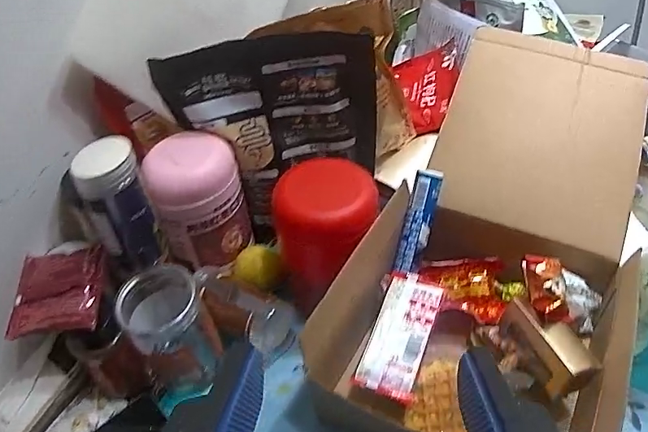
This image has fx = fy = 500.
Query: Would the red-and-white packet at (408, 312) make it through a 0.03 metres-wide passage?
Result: no
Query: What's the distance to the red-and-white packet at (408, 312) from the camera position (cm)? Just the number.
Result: 46.8
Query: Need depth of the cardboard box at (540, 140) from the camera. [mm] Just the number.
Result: 519
